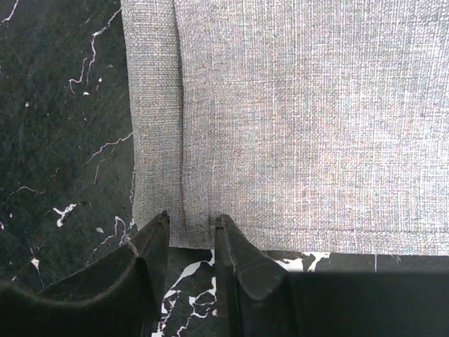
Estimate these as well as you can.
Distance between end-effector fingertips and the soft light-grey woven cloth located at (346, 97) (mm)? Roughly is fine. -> ~80 mm
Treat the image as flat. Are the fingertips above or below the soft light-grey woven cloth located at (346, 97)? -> below
